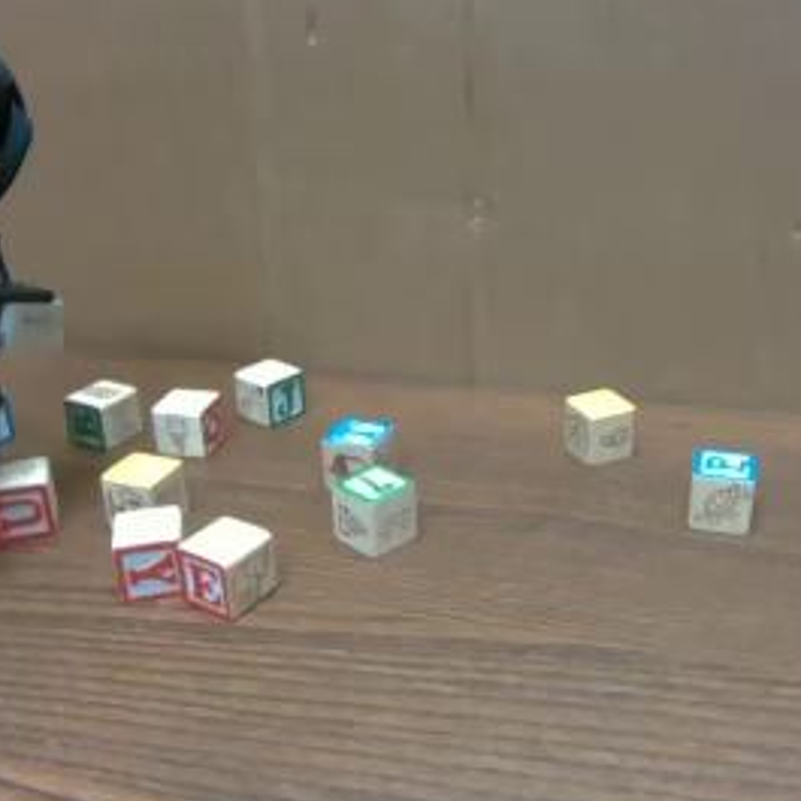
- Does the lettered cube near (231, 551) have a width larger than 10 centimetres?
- No
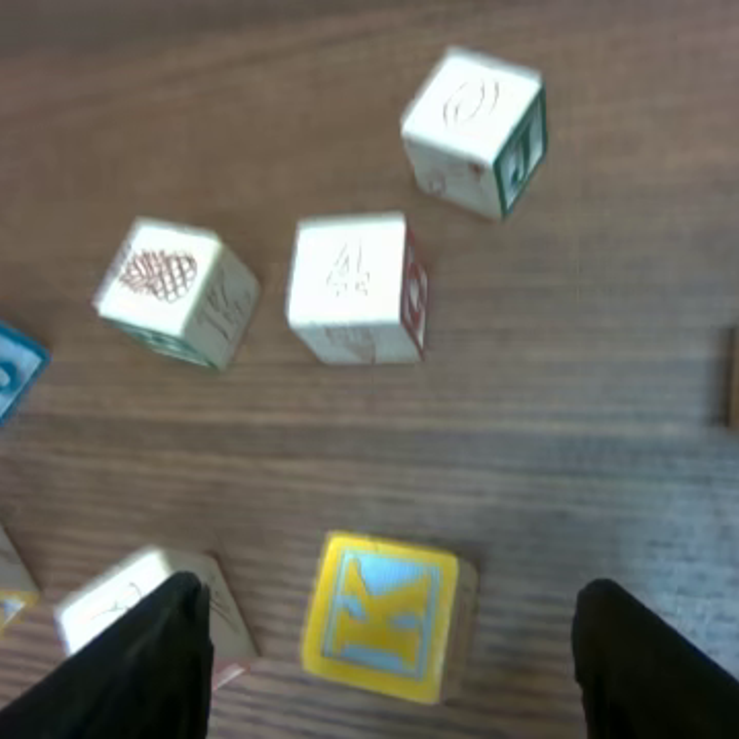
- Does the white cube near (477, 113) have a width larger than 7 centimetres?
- No
